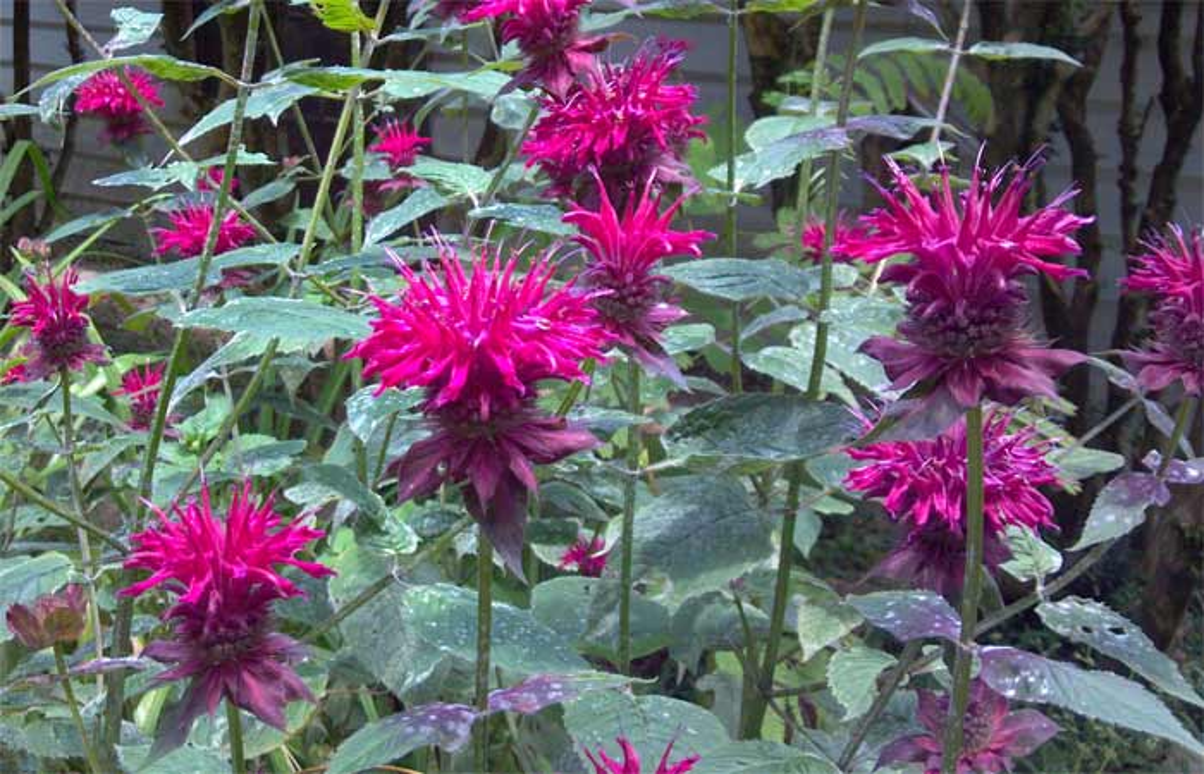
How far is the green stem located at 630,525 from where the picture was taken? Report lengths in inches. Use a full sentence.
The camera is separated from the green stem located at 630,525 by 23.1 in.
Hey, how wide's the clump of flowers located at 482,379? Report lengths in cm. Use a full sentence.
The width of the clump of flowers located at 482,379 is 6.0 cm.
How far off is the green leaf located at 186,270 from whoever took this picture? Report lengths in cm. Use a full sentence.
The depth of the green leaf located at 186,270 is 56.5 cm.
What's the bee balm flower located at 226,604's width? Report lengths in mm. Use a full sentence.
The physical width of the bee balm flower located at 226,604 comes out to 55 mm.
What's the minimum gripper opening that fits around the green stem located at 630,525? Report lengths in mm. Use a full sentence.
A gripper closing on the green stem located at 630,525 needs an opening of about 3 mm.
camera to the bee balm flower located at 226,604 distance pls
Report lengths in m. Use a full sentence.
The bee balm flower located at 226,604 has a depth from the camera of 0.483 m.
